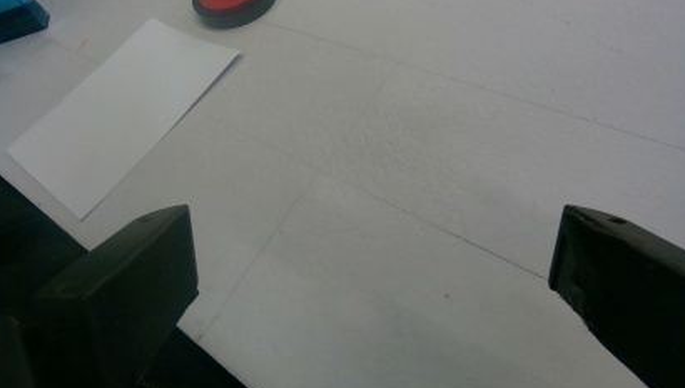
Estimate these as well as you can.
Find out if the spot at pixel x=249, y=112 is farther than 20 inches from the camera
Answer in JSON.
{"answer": false}
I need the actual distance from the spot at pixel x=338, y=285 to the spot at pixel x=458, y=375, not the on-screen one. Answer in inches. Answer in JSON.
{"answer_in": 2.5}
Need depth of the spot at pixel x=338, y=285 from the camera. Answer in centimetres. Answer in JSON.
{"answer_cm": 17.4}
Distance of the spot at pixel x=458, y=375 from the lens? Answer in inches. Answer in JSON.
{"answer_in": 5.8}
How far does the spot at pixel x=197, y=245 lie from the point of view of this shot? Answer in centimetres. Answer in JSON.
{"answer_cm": 19.6}
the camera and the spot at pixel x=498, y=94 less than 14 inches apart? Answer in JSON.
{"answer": true}
